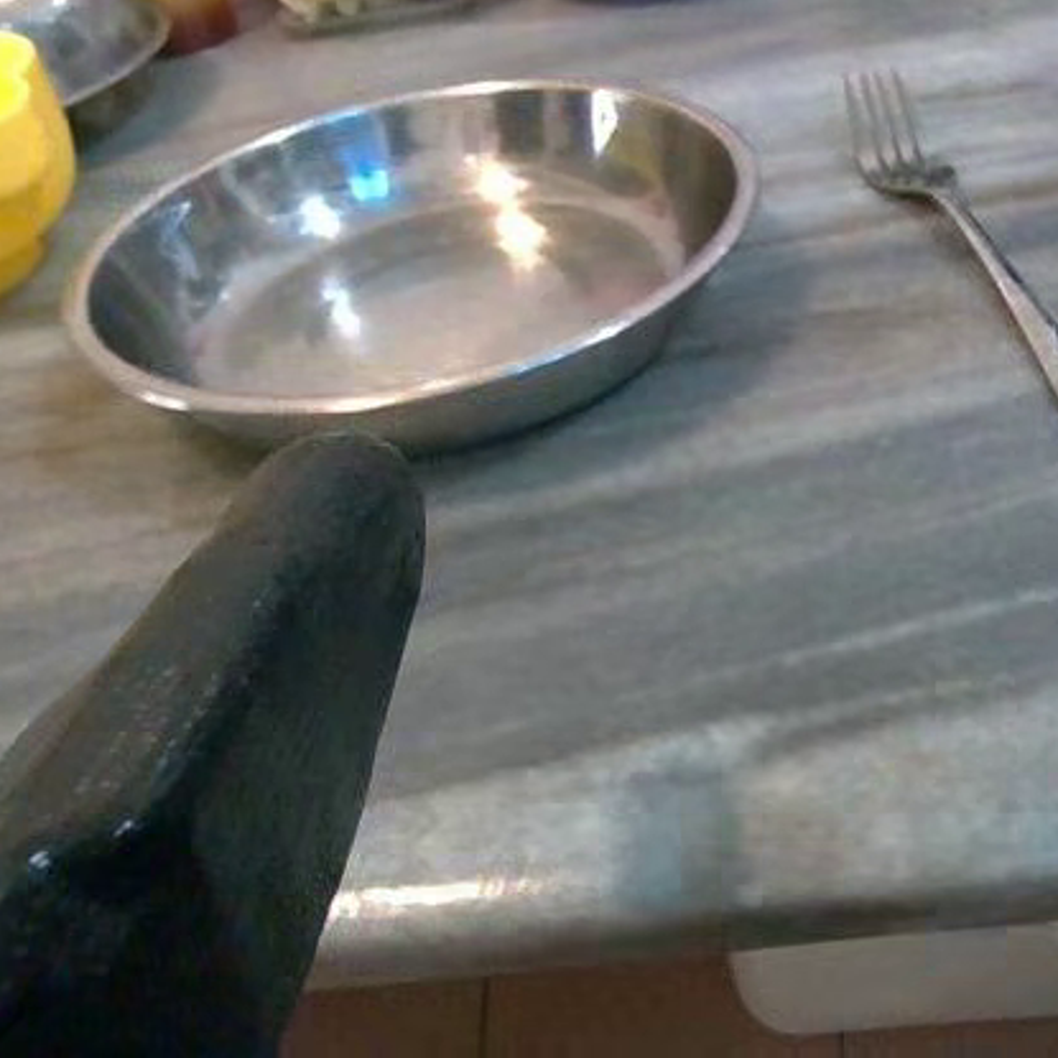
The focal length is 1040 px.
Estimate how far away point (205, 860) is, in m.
0.059
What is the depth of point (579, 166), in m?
0.296
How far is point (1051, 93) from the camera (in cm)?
34.9
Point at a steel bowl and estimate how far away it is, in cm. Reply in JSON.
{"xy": [421, 268], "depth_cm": 28.4}
